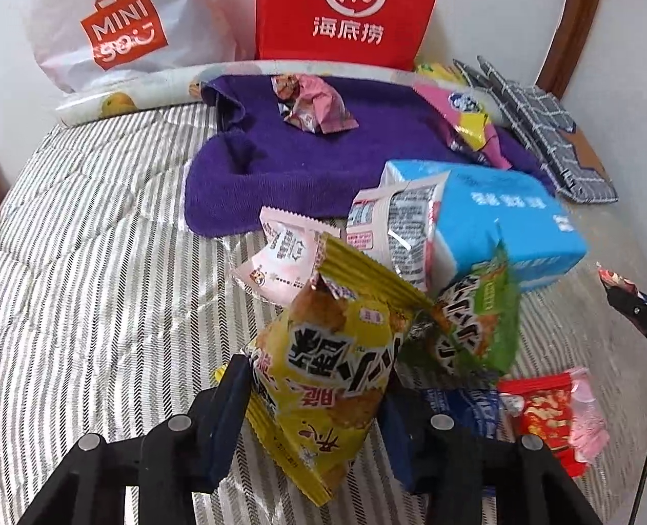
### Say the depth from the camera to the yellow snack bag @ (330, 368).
8.3 centimetres

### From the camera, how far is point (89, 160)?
23.5 centimetres

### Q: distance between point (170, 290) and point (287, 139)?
17.9 centimetres

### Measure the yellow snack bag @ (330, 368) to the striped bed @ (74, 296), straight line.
17.2 centimetres

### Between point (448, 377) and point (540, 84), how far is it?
81.3 centimetres

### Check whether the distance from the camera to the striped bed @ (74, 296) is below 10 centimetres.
No

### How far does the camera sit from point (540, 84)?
55.8 centimetres

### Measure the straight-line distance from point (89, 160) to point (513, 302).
34.8 centimetres

